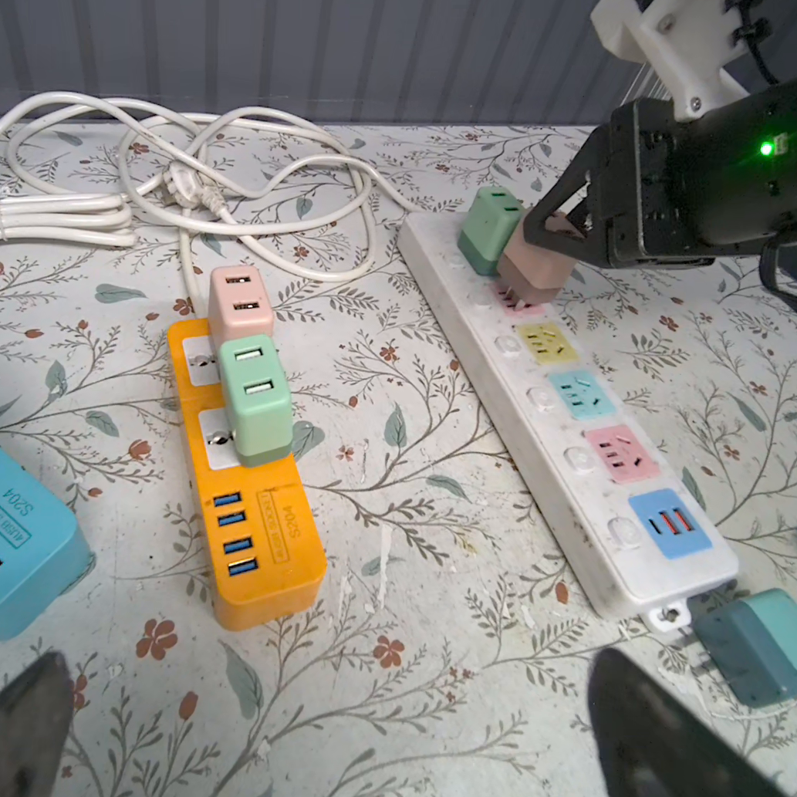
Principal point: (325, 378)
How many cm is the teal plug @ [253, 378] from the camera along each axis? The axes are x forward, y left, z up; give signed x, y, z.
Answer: (22.7, 3.3, 0.2)
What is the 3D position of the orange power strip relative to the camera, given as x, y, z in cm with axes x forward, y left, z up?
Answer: (22.7, 2.6, -7.3)
